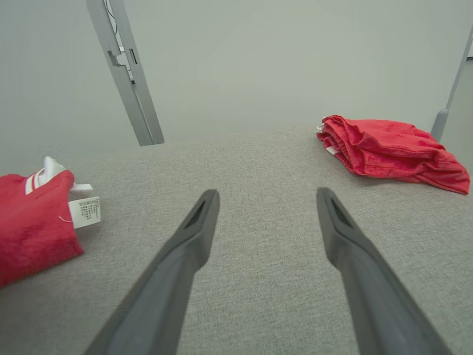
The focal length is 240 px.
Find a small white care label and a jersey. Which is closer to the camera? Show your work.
Small white care label: at (85, 211), depth ≈ 24.0 cm
Jersey: at (16, 231), depth ≈ 20.0 cm
Depths: 20.0 < 24.0
Closer: jersey
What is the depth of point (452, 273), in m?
0.199
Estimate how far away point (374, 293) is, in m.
0.062
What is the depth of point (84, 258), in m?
0.223
